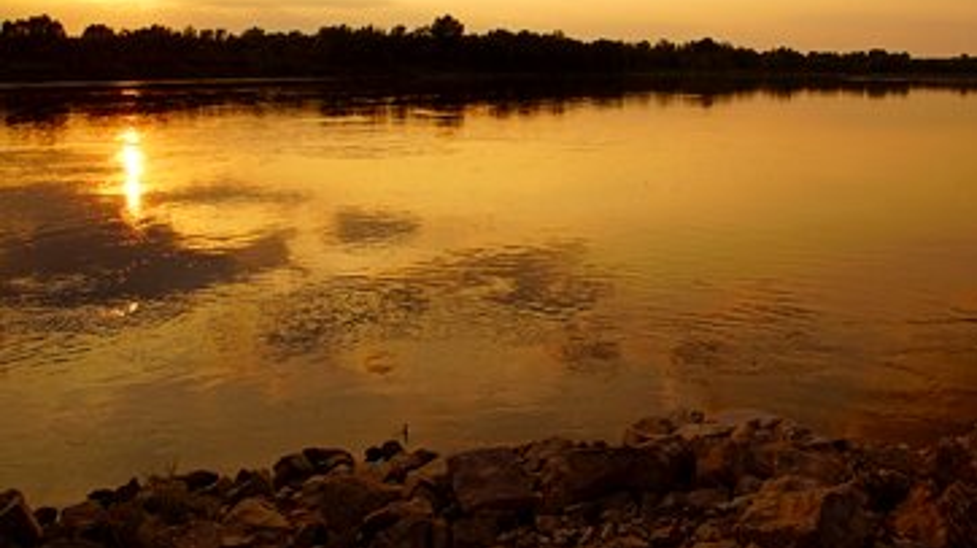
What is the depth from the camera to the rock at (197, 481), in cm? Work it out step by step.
Edge pixels: (185, 485), (218, 474)
Physical size across the line of sight ≈ 32.2 cm
Size in pixels = √((218 - 185)² + (485 - 474)²) = 35 px
Focal length ≈ 1070 px
Depth = focal length · physical size / size in pixels = 1070 · 32.2 / 35 = 984.4 cm
